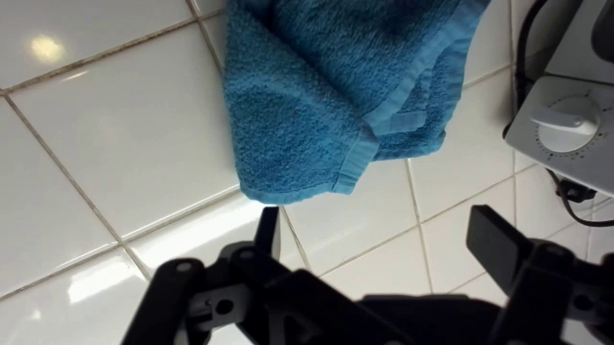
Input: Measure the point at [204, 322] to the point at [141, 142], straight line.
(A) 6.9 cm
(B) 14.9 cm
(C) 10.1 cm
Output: (B)
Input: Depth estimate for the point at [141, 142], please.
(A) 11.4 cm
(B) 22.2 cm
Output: (B)
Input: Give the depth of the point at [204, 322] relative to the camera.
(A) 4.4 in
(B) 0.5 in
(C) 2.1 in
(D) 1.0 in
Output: (A)
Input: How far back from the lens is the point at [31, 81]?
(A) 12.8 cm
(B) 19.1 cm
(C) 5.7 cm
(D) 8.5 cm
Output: (B)
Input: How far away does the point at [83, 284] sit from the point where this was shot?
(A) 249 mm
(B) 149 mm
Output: (A)
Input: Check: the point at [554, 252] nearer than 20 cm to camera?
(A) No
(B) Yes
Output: (B)
